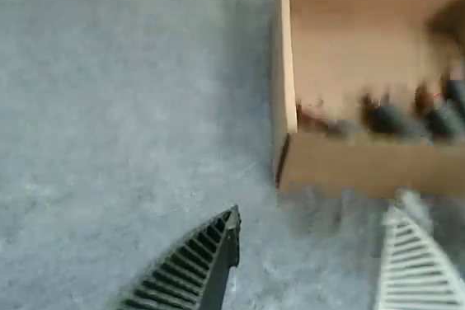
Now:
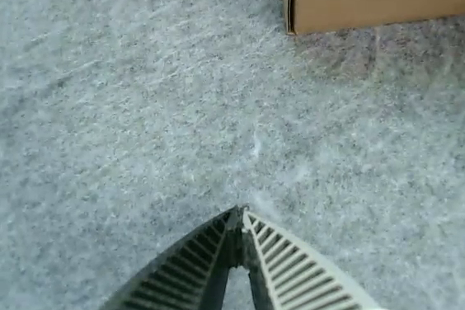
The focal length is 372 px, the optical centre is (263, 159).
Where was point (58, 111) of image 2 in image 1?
[64, 223]
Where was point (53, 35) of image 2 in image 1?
[77, 156]
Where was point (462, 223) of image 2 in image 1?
out of view
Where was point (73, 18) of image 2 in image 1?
[99, 146]
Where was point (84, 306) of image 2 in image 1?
out of view
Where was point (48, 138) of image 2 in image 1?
[48, 246]
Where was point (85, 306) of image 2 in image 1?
out of view
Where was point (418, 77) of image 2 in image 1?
[372, 248]
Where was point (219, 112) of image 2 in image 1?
hidden
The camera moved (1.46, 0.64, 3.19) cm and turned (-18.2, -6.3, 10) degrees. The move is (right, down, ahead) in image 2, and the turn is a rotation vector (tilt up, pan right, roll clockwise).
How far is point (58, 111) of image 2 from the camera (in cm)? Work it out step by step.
Match in image 1: (64, 223)
Lens distortion: small
With the camera's turn undone = (64, 223) rotated by (18.2, 6.3, -10) degrees = (120, 132)
Parallax in x = 120 - 58 = 62 px
Pixels from centre = 120 - 263 = -143 px
Depth = (focal length * move right - pixels from centre * move ahead) / parallax = (372 * 1.46 - (-143) * 3.19) / 62 = (543.12 - (-456.17)) / 62 = 999.29 / 62 = 16.1 cm
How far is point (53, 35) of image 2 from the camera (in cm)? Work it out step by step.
Match in image 1: (77, 156)
Lens distortion: small
With the camera's turn undone = (77, 156) rotated by (18.2, 6.3, -10) degrees = (111, 67)
Parallax in x = 111 - 53 = 58 px
Pixels from centre = 111 - 263 = -152 px
Depth = (focal length * move right - pixels from centre * move ahead) / parallax = (372 * 1.46 - (-152) * 3.19) / 58 = (543.12 - (-484.88)) / 58 = 1028 / 58 = 17.7 cm
